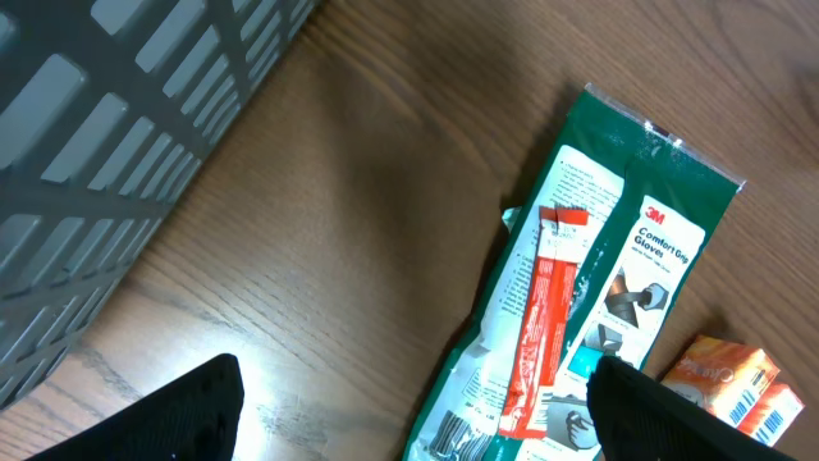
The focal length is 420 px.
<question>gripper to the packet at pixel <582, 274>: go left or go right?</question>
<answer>right</answer>
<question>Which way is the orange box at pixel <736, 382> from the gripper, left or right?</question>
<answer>right</answer>
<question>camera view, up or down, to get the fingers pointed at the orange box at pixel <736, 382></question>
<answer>down</answer>
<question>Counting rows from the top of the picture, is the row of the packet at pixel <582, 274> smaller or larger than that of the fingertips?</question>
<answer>smaller</answer>
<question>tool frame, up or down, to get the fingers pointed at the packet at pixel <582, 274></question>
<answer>down</answer>
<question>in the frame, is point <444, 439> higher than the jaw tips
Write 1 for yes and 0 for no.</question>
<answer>0</answer>
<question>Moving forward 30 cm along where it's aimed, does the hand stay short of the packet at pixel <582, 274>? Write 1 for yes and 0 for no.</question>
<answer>0</answer>
